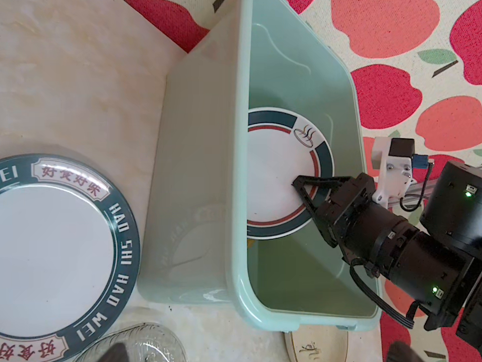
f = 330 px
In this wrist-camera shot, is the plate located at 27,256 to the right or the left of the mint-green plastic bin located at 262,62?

Left

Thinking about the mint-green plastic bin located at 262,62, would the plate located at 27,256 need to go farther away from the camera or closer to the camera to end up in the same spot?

Farther

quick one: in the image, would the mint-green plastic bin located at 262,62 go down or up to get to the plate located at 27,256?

Down

